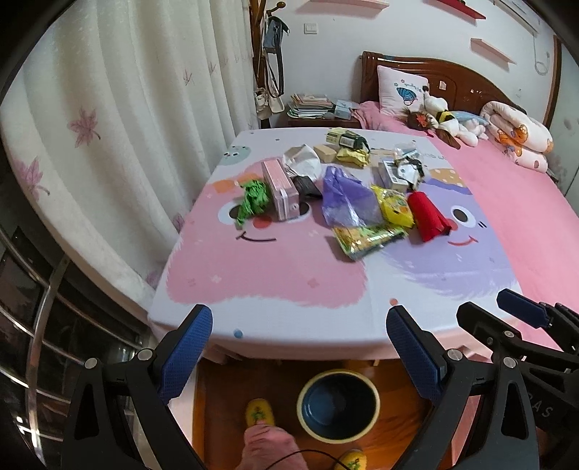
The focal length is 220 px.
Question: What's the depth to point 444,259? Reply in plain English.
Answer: From the lens, point 444,259 is about 0.310 meters away.

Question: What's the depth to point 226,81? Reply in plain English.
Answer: From the lens, point 226,81 is about 0.660 meters away.

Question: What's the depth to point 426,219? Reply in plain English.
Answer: From the lens, point 426,219 is about 0.316 meters away.

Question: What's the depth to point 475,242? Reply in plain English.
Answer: From the lens, point 475,242 is about 0.327 meters away.

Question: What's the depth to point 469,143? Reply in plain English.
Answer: From the lens, point 469,143 is about 0.948 meters away.

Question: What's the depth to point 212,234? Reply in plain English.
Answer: From the lens, point 212,234 is about 0.371 meters away.

